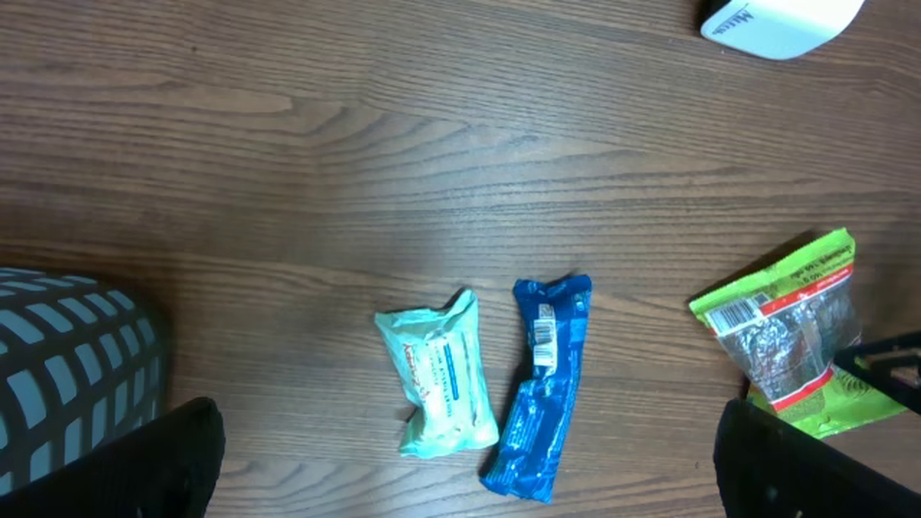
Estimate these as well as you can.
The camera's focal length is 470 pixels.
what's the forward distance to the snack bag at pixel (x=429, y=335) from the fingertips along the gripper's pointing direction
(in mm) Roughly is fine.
Roughly 211 millimeters.

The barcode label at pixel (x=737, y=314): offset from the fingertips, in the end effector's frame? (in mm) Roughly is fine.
232 millimeters to the right / 140 millimeters down / 261 millimeters forward.

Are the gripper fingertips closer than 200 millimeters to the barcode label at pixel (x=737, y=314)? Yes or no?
No.

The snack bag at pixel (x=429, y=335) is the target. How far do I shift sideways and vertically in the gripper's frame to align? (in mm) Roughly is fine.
24 millimeters to the left / 127 millimeters down.

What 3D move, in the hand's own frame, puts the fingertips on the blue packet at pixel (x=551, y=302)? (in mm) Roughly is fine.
70 millimeters to the right / 118 millimeters down / 242 millimeters forward.

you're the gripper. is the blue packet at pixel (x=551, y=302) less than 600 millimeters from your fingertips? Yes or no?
Yes.

